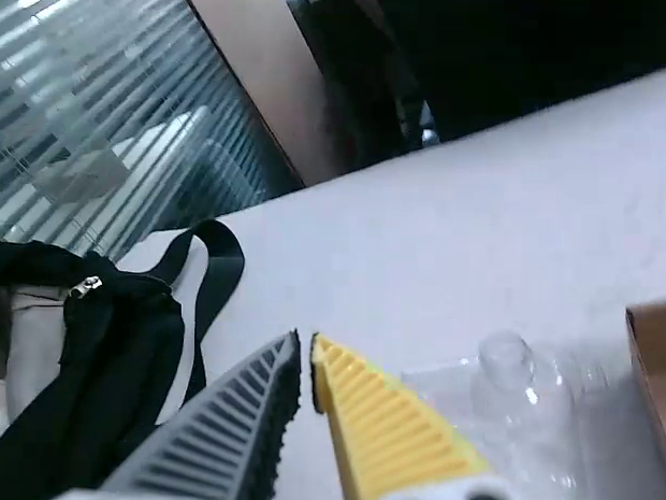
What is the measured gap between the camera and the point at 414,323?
354mm

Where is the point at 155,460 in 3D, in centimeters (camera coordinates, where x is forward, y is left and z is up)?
(8.4, 3.1, -3.7)

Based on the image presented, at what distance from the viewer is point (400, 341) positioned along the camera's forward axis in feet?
1.139

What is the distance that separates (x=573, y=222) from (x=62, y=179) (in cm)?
73.2

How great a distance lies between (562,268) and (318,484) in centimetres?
21.5

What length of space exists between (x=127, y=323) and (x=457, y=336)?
11.16 inches

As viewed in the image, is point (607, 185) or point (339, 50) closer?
point (607, 185)

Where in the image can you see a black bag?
[97,339]

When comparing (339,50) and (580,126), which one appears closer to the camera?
(580,126)

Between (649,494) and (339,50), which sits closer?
(649,494)

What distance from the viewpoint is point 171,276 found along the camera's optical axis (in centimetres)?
51.3

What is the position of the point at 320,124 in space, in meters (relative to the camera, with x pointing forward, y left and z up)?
(1.294, 0.033, 0.335)

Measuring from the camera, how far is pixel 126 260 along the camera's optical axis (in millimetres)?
636

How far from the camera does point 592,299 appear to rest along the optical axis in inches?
12.12

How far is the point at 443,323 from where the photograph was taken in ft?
1.126

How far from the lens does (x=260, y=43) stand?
1.103m

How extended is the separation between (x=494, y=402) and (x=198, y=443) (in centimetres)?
23.7

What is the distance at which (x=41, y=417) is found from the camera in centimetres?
33.9
